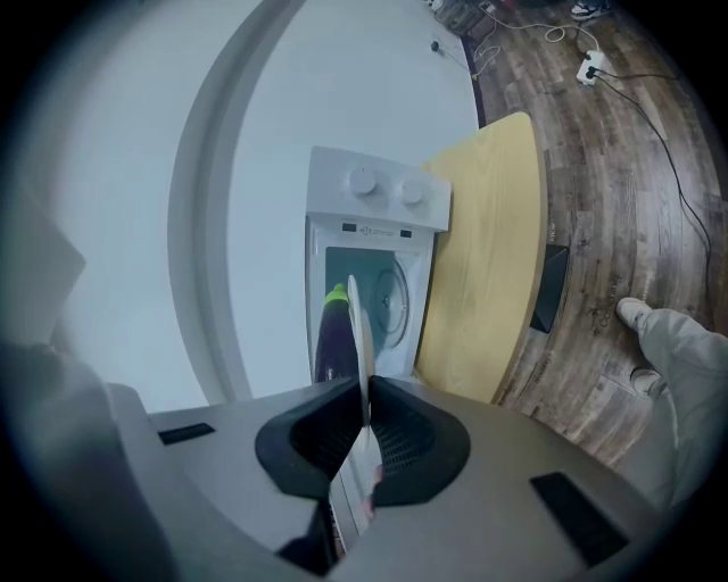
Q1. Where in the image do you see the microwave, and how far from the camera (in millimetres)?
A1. x=381, y=246, 287 mm

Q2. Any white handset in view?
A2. nope

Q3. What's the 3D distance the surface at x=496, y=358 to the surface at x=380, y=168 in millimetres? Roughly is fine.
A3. 331

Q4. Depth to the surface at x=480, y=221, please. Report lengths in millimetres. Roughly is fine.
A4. 236

